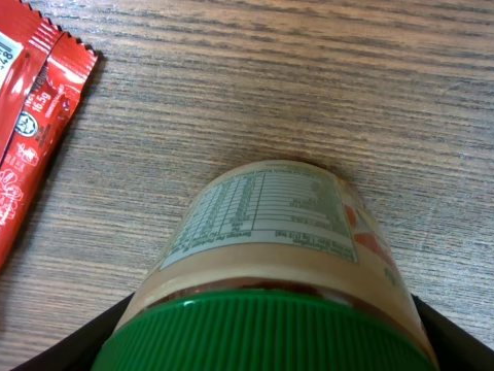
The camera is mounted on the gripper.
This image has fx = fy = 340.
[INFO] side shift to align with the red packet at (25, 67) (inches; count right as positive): -3
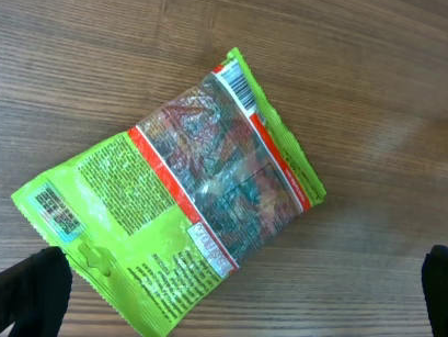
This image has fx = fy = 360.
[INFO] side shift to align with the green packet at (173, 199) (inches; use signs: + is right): -2
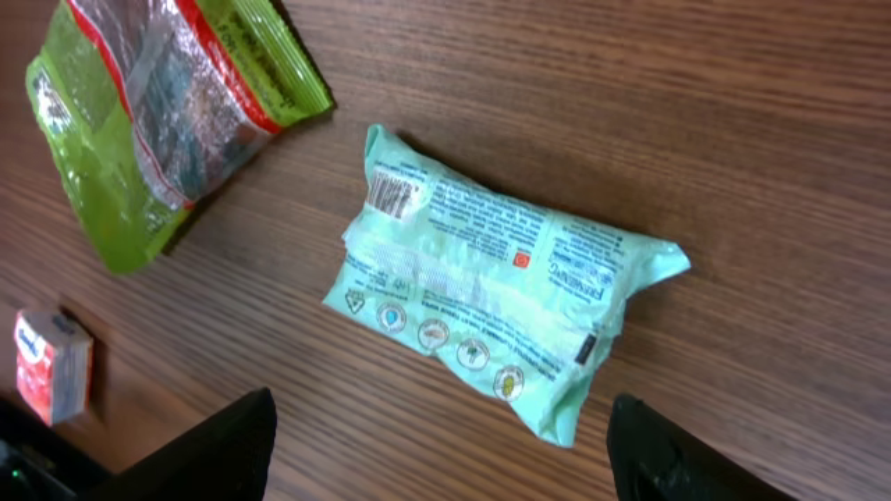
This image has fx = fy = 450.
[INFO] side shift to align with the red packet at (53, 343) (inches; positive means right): -11
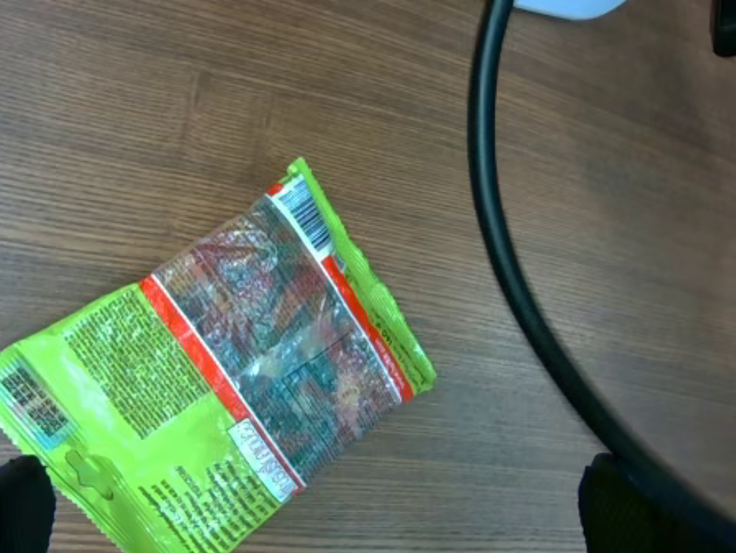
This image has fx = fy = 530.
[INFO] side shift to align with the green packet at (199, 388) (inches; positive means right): -2
